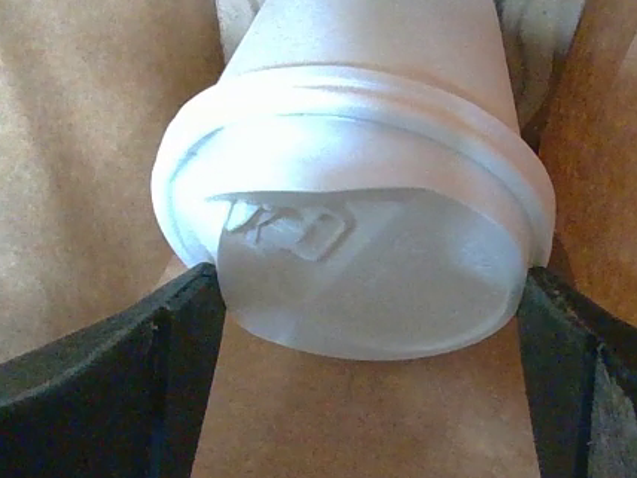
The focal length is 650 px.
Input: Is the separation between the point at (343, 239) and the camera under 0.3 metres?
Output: yes
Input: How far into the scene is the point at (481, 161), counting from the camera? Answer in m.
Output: 0.122 metres
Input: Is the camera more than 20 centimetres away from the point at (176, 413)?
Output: no
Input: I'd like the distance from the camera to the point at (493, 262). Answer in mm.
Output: 130 millimetres
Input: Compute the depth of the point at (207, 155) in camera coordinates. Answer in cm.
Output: 12.9 centimetres
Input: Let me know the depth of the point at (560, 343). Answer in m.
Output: 0.107 metres
